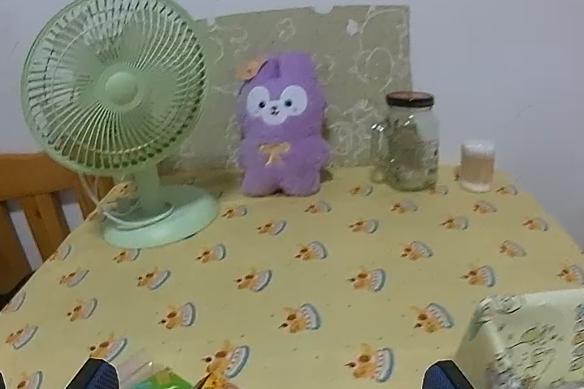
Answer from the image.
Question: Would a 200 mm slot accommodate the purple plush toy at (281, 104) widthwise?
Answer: Yes

